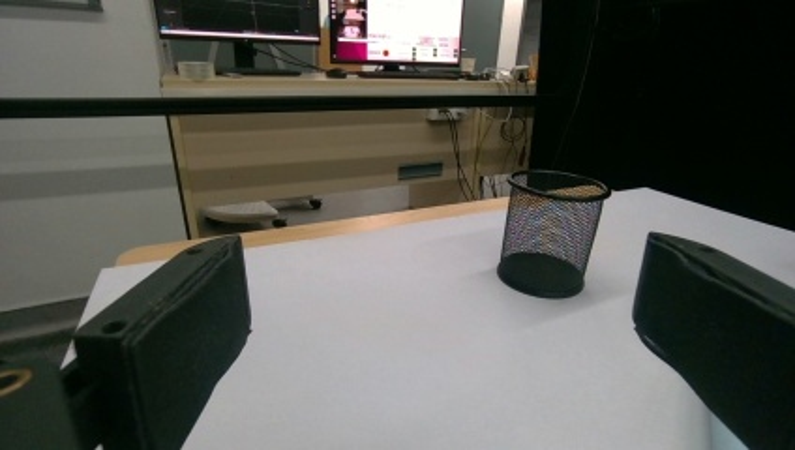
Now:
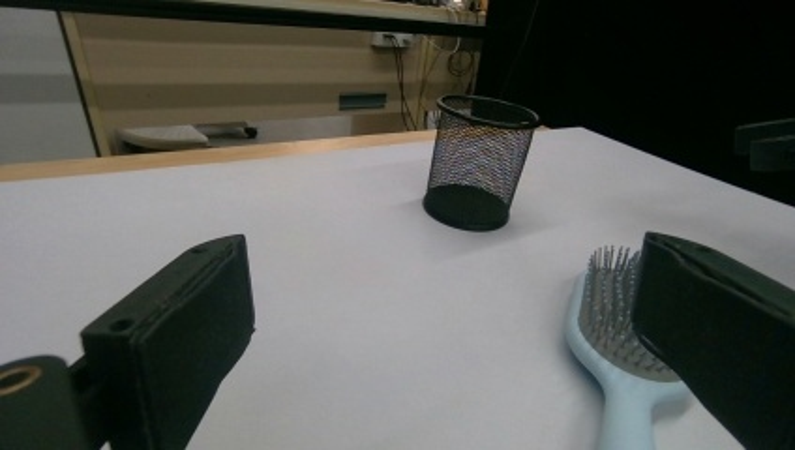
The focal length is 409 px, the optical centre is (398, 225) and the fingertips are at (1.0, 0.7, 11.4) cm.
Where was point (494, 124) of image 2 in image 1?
[564, 198]
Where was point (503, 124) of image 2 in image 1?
[573, 197]
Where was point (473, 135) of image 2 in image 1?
[544, 208]
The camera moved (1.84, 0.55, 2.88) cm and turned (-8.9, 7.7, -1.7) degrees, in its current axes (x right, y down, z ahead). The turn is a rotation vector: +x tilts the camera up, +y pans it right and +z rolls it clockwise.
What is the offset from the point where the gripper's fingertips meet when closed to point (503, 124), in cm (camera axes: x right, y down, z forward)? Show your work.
In image 1: (573, 197)
Lens distortion: small
Without the rotation = (573, 197) rotated by (8.9, -7.7, 1.7) degrees = (516, 139)
Shift in y = 139 − 124 = 15 px
Pixels from centre = 139 − 225 = -86 px
Depth = (focal length × move down − pixels from centre × move ahead) / shift = (409 × 0.55 − (-86) × 2.88) / 15 = (224.95 − (-247.68)) / 15 = 472.63 / 15 = 31.5 cm
Right of the camera = (x − centre x) × depth / focal length = (503 − 398) × 31.5 / 409 = 8.1 cm
Down from the camera = (y − centre y) × depth / focal length = (124 − 225) × 31.5 / 409 = -7.8 cm
Offset = (right, down, depth) − fingertips = (8.1, -7.8, 31.5) − (1.0, 0.7, 11.4) = (7.1, -8.5, 20.1) cm
If I closed now, would that point be between the fingertips? no
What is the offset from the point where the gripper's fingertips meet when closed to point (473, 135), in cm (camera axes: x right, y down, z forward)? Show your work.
In image 1: (544, 208)
Lens distortion: small
Without the rotation = (544, 208) rotated by (8.9, -7.7, 1.7) degrees = (488, 149)
Shift in x = 488 − 473 = 15 px
Pixels from centre = 488 − 398 = 90 px
Depth = (focal length × move right − pixels from centre × move ahead) / shift = (409 × 1.84 − 90 × 2.88) / 15 = (752.56 − 259.2) / 15 = 493.36 / 15 = 32.9 cm
Right of the camera = (x − centre x) × depth / focal length = (473 − 398) × 32.9 / 409 = 6.0 cm
Down from the camera = (y − centre y) × depth / focal length = (135 − 225) × 32.9 / 409 = -7.2 cm
Offset = (right, down, depth) − fingertips = (6.0, -7.2, 32.9) − (1.0, 0.7, 11.4) = (5.0, -7.9, 21.5) cm
If I closed now, would that point be between the fingertips? no
